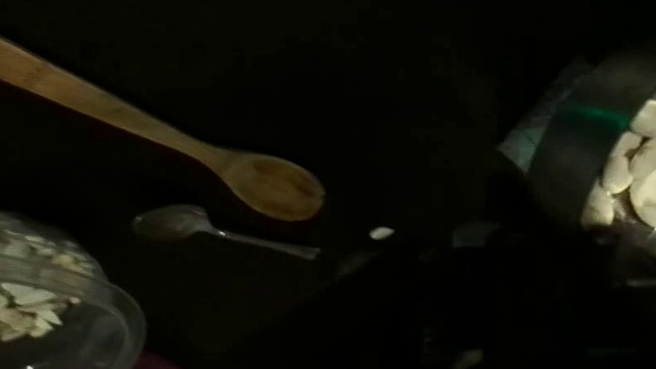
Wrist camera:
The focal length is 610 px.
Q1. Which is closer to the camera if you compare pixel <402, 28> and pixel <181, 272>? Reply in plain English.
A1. It's pixel <402, 28>.

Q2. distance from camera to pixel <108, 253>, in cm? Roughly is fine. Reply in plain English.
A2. 46 centimetres from the camera.

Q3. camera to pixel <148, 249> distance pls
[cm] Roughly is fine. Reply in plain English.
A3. It's about 47 centimetres away.

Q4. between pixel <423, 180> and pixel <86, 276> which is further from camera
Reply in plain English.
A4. It would be pixel <423, 180>.

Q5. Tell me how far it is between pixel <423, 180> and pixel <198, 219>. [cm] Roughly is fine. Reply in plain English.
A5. Best guess: 19 centimetres.

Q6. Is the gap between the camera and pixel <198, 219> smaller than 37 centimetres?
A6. No

